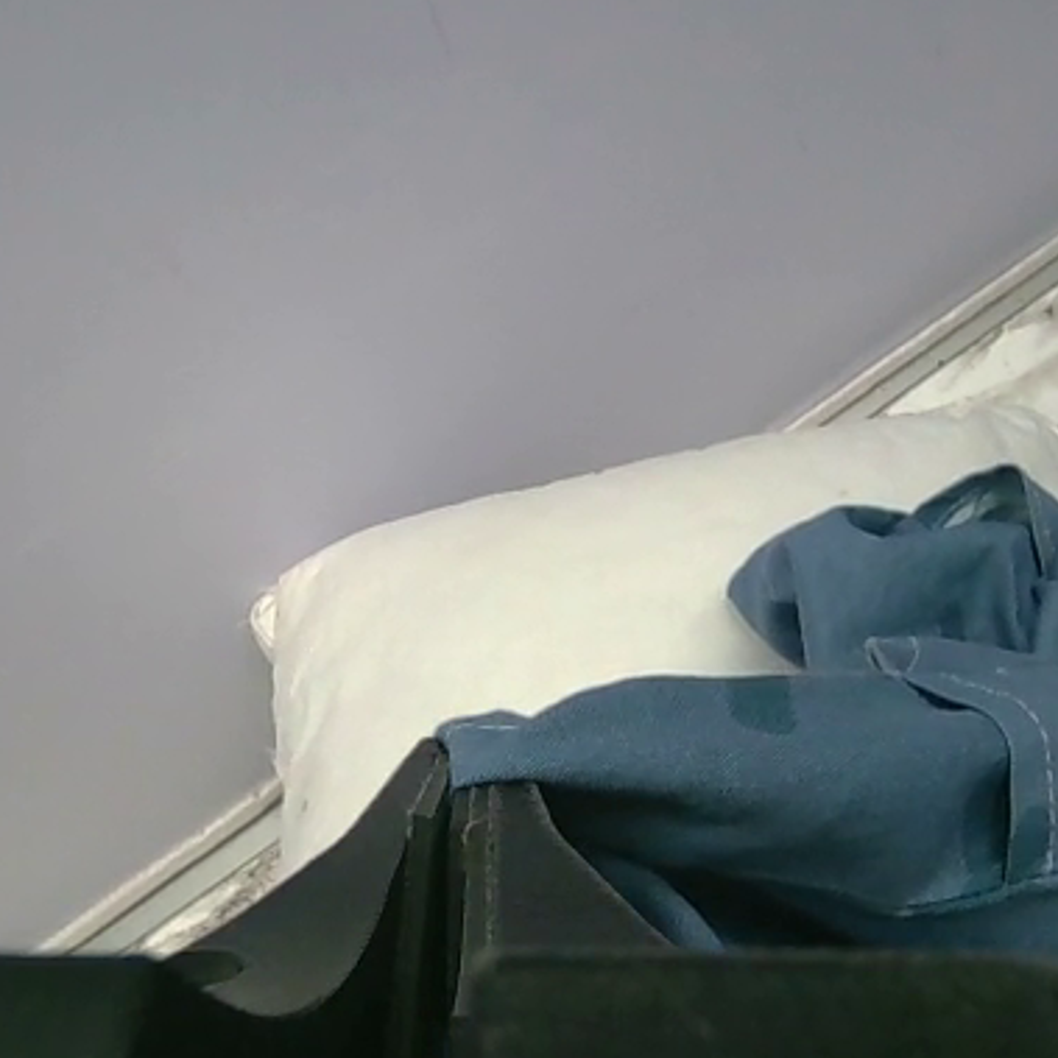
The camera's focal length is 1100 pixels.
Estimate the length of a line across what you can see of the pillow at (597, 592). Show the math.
Actual size ≈ 36.8 cm
Endpoints: (276, 722), (1035, 416)
Apparent size = √((1035 − 276)² + (722 − 416)²) = 818 px
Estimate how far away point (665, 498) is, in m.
0.43
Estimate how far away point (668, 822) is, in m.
0.14
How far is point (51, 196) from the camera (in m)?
0.41
